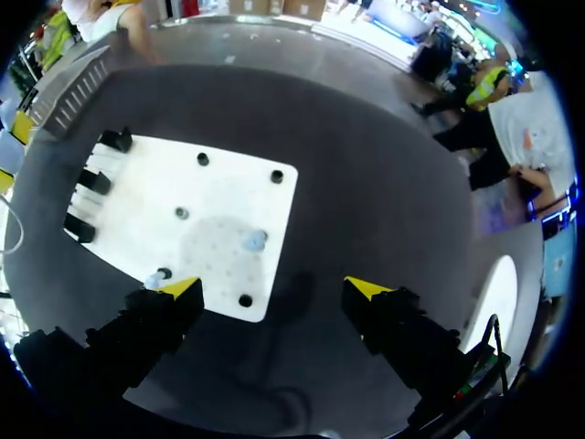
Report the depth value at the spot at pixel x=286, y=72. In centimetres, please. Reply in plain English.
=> In this image, the depth of the spot at pixel x=286, y=72 is roughly 123.0 cm.
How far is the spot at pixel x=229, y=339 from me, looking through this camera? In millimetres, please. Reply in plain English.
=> From the viewpoint of this photo, the spot at pixel x=229, y=339 is 152 mm away.
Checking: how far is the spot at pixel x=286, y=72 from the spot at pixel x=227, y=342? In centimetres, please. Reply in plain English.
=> As the crow flies, the spot at pixel x=286, y=72 to the spot at pixel x=227, y=342 is 163.7 cm.
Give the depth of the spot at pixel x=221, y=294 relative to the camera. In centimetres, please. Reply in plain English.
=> The distance from the camera to the spot at pixel x=221, y=294 is 15.8 cm.
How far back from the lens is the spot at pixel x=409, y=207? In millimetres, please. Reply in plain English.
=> From where the picture was taken, the spot at pixel x=409, y=207 is about 210 mm away.
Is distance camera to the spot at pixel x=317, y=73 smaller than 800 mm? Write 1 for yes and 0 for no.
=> 0
